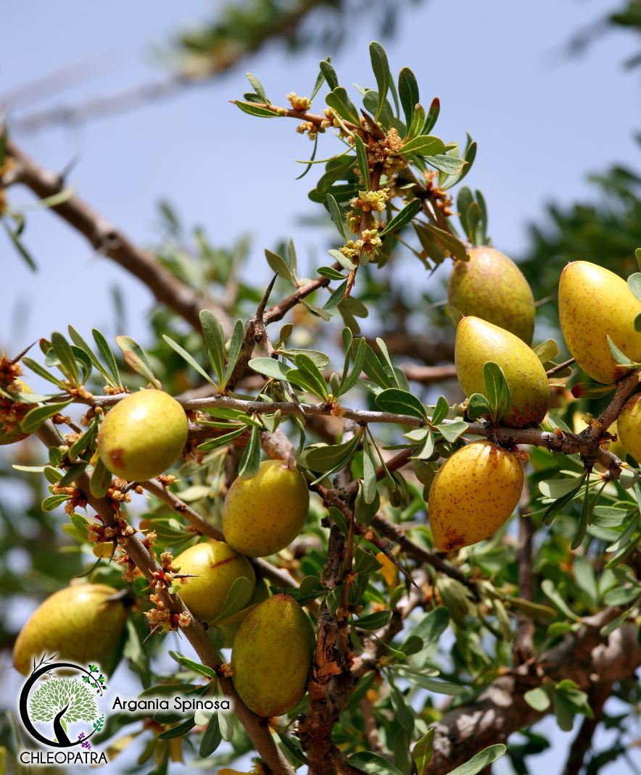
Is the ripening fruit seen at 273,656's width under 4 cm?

yes

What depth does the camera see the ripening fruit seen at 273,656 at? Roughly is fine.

approximately 33 cm

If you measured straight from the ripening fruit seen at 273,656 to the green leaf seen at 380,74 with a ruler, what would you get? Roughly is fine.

approximately 15 cm

